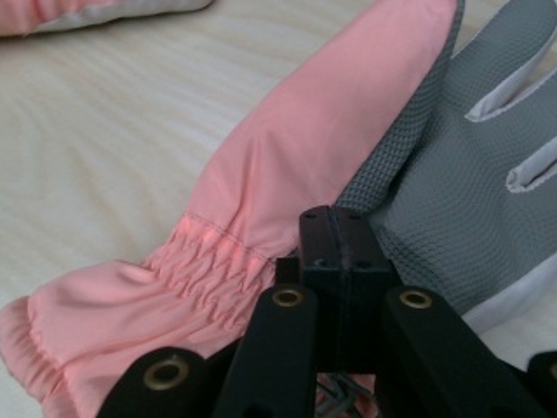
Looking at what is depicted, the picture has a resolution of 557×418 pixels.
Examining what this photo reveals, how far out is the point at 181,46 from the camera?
0.612 ft

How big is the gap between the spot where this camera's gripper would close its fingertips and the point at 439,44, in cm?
7.7

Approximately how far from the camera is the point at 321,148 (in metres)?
0.123

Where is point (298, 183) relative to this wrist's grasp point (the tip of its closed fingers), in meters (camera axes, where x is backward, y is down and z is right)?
(-0.010, -0.017, -0.006)

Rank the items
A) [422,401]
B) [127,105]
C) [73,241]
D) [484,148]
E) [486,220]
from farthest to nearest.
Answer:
[127,105] → [73,241] → [484,148] → [486,220] → [422,401]

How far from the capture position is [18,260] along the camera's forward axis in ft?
0.509

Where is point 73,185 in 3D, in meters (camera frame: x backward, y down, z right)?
(-0.165, -0.010, -0.088)

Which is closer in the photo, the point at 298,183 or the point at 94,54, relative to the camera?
the point at 298,183

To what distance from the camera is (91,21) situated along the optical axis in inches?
7.48

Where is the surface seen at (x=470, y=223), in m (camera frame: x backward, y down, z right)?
(-0.103, 0.004, 0.054)

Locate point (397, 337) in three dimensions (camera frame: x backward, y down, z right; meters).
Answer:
(-0.064, 0.022, 0.020)

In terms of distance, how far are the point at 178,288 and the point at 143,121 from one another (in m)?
0.089

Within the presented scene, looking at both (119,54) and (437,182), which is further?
(119,54)

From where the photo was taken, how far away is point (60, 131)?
0.176m

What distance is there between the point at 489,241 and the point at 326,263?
0.169 feet

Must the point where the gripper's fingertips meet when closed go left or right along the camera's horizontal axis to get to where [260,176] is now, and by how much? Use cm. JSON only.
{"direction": "left", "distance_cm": 1.9}

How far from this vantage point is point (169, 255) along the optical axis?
13.0 centimetres

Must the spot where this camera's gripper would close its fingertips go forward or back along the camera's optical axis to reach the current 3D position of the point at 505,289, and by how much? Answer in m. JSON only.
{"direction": "back", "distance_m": 0.017}

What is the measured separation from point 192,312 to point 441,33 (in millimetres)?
121

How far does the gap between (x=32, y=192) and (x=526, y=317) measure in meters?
0.199

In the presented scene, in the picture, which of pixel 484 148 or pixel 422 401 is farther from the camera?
pixel 484 148

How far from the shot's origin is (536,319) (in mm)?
124

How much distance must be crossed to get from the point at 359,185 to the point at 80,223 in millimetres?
114

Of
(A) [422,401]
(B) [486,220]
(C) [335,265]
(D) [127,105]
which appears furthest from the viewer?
(D) [127,105]

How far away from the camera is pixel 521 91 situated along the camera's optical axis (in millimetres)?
152

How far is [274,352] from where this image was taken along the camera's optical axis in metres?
0.058

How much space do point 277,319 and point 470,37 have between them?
0.157 meters
